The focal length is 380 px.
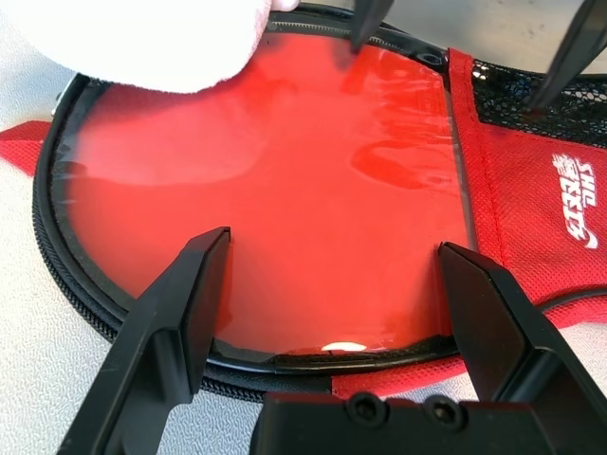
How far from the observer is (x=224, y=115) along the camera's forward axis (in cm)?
15.7

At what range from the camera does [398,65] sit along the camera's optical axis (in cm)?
17.5

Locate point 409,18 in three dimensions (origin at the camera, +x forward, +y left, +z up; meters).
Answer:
(0.230, -0.066, 0.131)

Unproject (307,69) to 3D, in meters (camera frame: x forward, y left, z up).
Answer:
(0.169, -0.002, 0.072)

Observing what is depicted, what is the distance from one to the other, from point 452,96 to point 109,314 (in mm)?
168

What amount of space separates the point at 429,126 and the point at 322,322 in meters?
0.095

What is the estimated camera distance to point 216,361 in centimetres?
11.6

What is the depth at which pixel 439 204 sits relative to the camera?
14.0 cm

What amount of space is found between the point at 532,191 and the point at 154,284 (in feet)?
0.454

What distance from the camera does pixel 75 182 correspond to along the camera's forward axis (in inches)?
5.58

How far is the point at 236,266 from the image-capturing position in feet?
0.433

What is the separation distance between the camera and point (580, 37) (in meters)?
0.135

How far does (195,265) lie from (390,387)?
6.9cm

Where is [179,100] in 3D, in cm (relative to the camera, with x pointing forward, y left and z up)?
(15.8, 5.2, 5.5)

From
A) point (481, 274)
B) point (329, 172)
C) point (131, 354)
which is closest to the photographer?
point (131, 354)

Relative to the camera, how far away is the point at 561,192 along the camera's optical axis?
14.2 cm

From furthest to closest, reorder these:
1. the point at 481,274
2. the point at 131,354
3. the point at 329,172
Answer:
the point at 329,172 > the point at 481,274 > the point at 131,354

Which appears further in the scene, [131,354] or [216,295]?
[216,295]

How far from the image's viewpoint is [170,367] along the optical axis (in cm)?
8.1

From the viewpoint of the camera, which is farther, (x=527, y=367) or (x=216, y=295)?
(x=216, y=295)

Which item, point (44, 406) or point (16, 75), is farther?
point (16, 75)

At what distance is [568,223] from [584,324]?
4.1 centimetres

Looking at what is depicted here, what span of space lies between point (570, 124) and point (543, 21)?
116 millimetres
